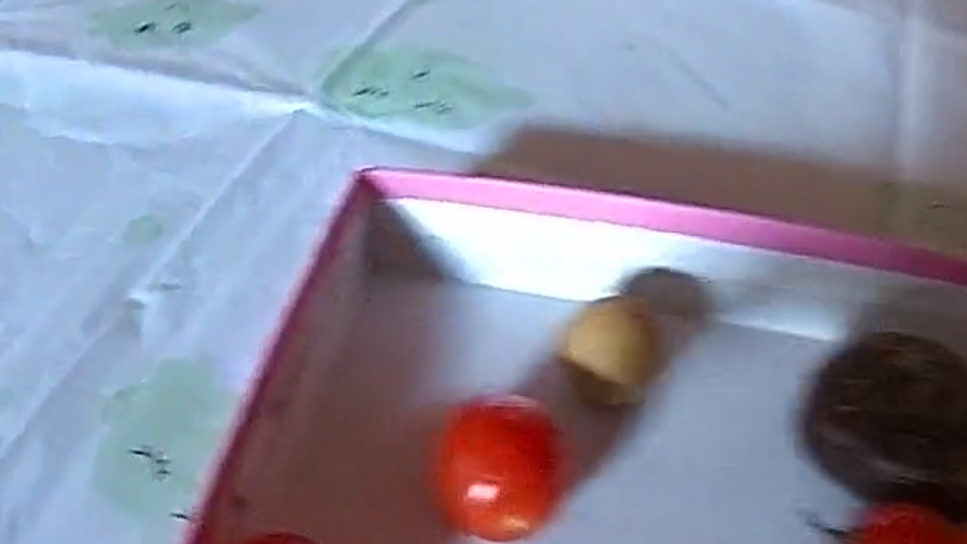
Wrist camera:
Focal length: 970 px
From the viewpoint of this photo, the red tomato near <499, 466> is seven inches away.
The true width of the red tomato near <499, 466> is one inch.
